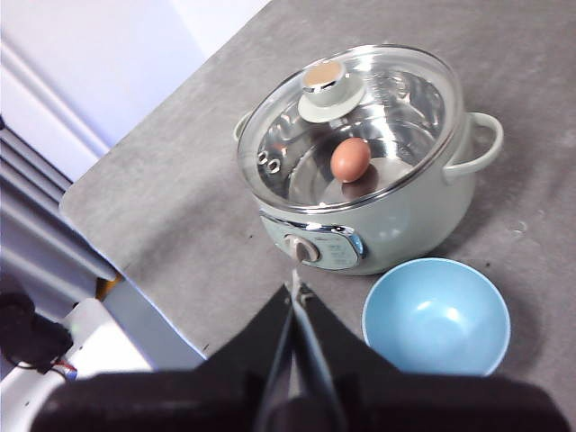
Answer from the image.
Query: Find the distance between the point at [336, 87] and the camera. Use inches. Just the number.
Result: 14.6
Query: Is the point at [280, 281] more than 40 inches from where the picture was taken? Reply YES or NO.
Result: NO.
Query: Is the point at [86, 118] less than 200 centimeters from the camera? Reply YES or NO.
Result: YES.
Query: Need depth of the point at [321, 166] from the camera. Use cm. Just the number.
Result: 51.2
